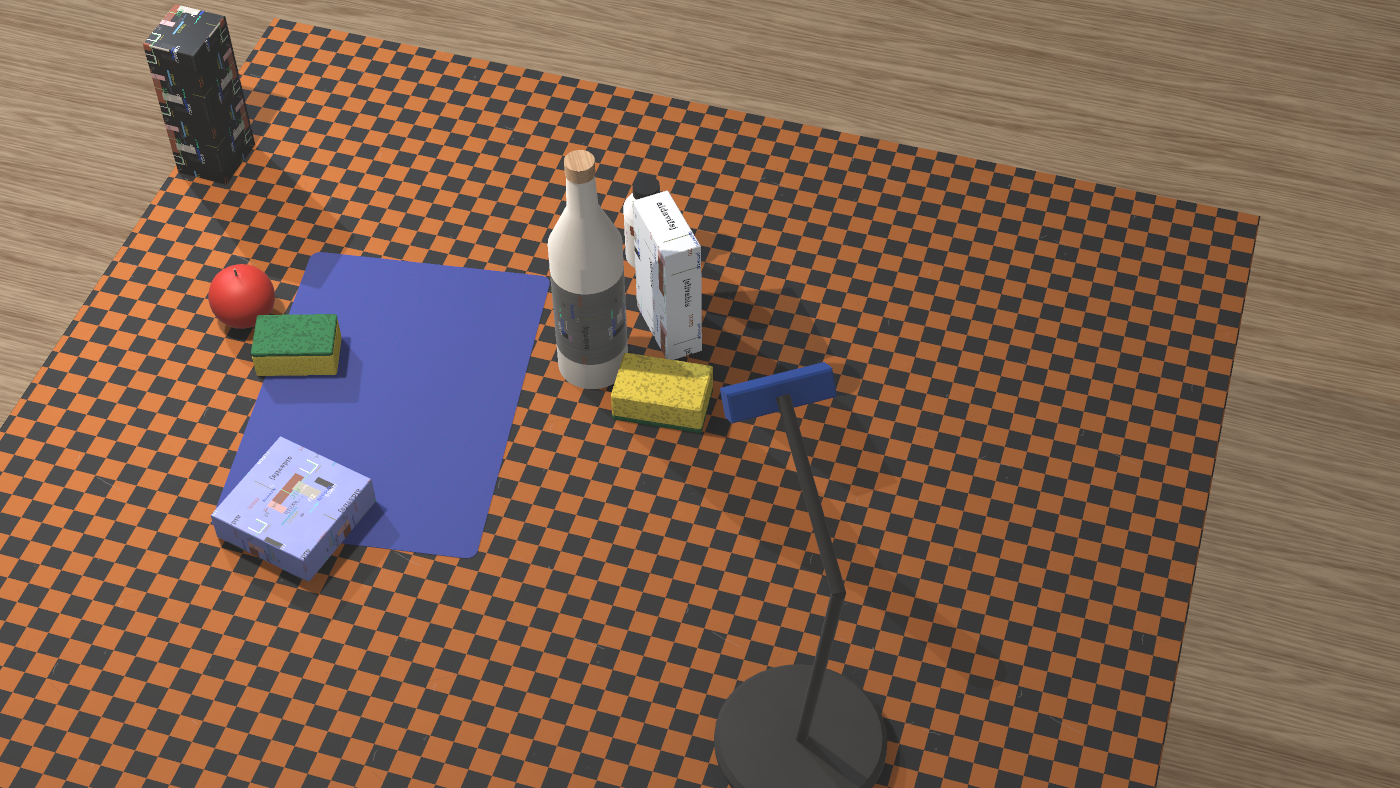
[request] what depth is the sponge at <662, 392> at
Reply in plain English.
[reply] It's about 216 cm away.
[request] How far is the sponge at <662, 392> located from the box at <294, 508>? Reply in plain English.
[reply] Approximately 40 cm.
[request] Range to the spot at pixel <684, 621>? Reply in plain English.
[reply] Depth: 203 cm.
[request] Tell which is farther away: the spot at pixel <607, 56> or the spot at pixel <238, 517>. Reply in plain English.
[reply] I'd go with the spot at pixel <607, 56>.
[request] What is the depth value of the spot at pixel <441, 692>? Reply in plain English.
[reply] Maybe 198 cm.
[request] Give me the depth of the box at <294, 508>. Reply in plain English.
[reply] Looks like 207 cm.
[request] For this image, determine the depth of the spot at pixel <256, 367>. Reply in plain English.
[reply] 222 cm or so.
